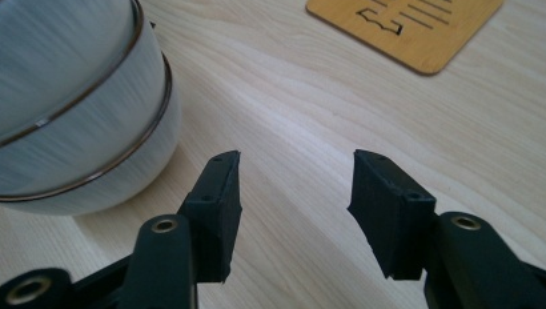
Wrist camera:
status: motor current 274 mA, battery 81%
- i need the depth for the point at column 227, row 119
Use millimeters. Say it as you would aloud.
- Two hundred twenty-seven millimetres
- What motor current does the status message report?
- The reported motor current is 274 mA.
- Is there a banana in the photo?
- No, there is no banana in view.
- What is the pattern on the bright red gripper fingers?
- The gripper fingers are black, not red.
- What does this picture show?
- A black two-fingered gripper is open over a light wood-grain surface, with stacked pale bowls on the left and part of a brown board with dark markings at the top.
